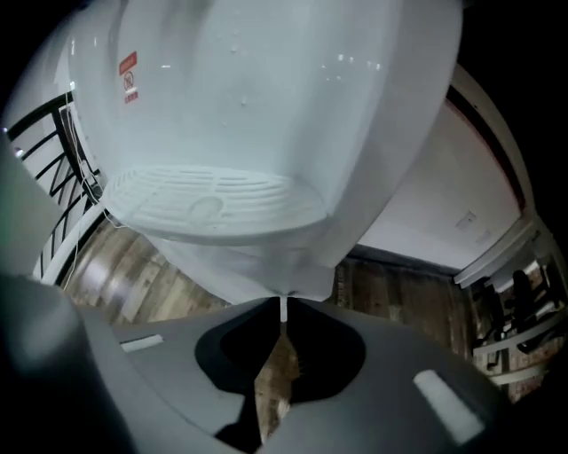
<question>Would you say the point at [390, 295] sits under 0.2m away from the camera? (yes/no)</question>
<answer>No</answer>
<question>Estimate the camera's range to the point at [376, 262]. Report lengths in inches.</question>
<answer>About 22.5in</answer>
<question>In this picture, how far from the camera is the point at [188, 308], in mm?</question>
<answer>About 376mm</answer>
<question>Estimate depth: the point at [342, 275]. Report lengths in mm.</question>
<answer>About 522mm</answer>
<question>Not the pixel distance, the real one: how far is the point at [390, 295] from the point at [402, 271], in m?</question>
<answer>About 0.173m</answer>
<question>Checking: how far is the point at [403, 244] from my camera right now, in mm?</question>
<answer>About 484mm</answer>
